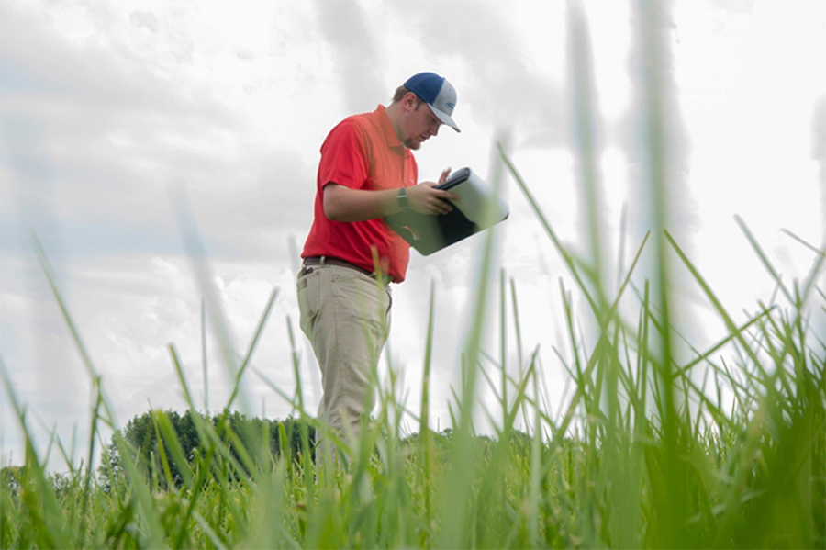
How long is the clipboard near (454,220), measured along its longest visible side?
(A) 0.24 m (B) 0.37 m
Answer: B
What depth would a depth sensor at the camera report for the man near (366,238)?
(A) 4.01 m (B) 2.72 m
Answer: A
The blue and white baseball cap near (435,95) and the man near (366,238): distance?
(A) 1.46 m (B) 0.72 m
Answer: B
